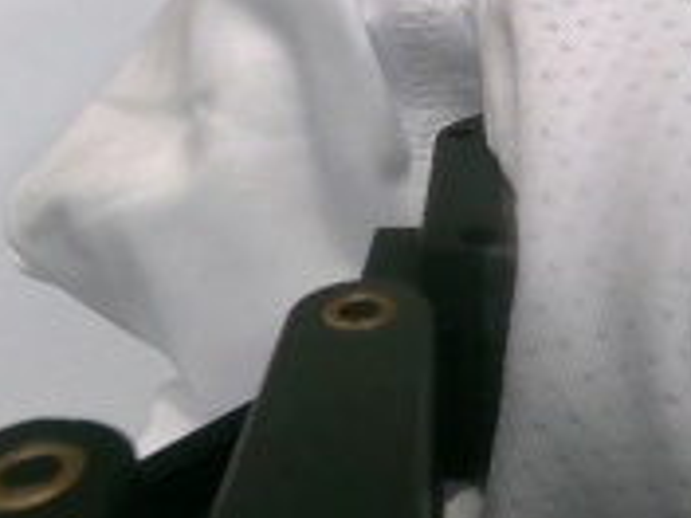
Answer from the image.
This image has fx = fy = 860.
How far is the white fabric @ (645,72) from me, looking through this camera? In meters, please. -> Depth: 0.081 meters.
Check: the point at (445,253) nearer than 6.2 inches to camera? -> yep
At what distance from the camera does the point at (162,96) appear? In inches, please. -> Estimated at 5.1 inches.
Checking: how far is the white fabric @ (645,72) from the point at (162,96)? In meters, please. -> 0.073 meters or so.
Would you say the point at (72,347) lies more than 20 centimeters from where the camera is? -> yep
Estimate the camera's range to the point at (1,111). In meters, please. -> 0.289 meters, roughly.
